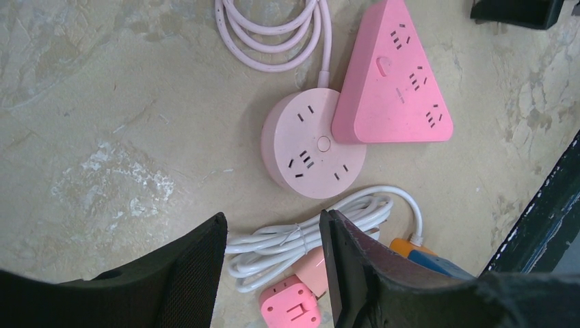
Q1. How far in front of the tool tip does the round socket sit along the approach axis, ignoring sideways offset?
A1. Something like 0.10 metres.

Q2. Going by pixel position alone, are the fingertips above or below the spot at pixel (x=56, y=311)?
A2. In the shot, the fingertips are above the spot at pixel (x=56, y=311).

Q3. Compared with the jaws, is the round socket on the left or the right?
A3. Right, that's it.

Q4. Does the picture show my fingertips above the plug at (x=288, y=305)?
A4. Yes.

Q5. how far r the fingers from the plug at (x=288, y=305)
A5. 0.20 metres, roughly.

